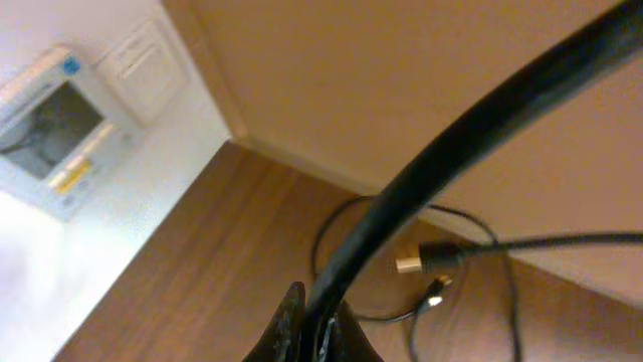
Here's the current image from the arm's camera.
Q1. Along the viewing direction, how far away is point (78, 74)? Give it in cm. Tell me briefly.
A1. About 29.5cm from the camera.

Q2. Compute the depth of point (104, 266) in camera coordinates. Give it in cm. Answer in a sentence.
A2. It's roughly 41.9cm from the lens.

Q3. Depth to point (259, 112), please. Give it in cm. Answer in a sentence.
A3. It's roughly 46.3cm from the lens.

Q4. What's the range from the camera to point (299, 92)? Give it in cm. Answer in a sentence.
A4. That's 37.9cm.

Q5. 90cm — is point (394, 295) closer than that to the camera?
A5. Yes.

